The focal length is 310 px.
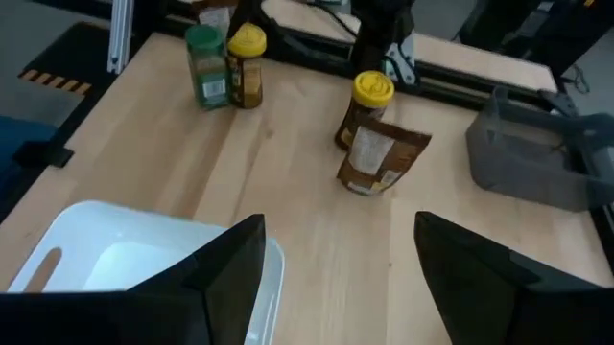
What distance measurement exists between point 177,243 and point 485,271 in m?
0.303

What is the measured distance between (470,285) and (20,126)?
87.3 centimetres

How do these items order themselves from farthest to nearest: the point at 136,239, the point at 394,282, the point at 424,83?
the point at 424,83 > the point at 394,282 > the point at 136,239

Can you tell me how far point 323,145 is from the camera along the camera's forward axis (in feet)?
1.449

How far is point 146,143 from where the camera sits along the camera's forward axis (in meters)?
0.396

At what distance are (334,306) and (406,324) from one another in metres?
0.080

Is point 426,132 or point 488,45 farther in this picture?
point 488,45

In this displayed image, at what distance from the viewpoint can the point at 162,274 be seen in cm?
6.5

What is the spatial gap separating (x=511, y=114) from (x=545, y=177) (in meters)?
0.142

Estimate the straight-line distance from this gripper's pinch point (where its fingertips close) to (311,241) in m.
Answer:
0.263

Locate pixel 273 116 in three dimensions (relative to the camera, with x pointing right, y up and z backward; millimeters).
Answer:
(-53, 83, -454)

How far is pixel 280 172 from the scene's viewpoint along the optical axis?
0.406m

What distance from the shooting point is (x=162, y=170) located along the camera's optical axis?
38.1 cm

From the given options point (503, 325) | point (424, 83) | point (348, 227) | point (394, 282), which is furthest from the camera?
point (424, 83)

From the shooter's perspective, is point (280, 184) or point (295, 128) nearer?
point (280, 184)

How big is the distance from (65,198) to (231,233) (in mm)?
357

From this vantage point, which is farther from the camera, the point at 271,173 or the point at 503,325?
the point at 271,173

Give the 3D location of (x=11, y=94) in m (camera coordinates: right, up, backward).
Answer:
(-1.368, 0.363, -1.413)

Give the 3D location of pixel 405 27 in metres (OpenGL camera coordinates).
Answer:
(0.136, 0.210, -0.443)

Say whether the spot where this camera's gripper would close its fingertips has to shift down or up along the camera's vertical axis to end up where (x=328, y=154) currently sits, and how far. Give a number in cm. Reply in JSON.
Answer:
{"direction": "up", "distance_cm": 4.5}

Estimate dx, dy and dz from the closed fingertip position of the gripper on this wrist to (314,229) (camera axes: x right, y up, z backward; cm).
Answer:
(-0.6, -4.8, -26.3)

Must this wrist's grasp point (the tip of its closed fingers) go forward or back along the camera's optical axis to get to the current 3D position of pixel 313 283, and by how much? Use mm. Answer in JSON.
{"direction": "forward", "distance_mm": 230}

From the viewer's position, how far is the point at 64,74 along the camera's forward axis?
1502mm

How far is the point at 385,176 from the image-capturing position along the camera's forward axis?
0.369 m

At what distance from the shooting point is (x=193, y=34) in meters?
0.359

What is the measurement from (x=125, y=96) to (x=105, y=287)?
0.261 metres

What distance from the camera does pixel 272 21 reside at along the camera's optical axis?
479 millimetres
